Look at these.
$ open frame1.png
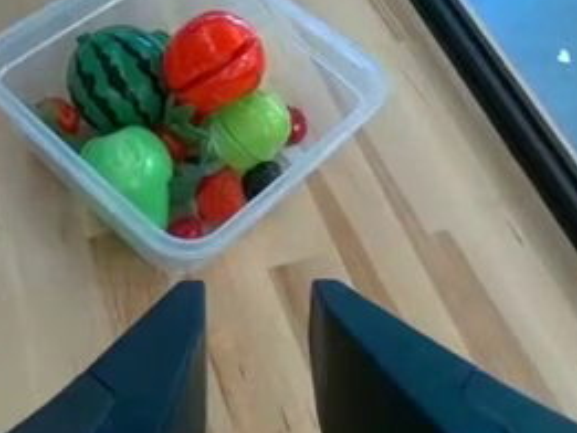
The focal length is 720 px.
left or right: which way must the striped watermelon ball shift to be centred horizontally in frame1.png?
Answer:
right
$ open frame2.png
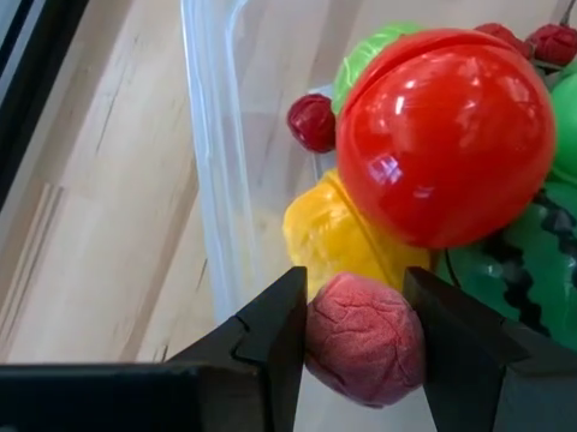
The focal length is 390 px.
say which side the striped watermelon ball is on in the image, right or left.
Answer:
right
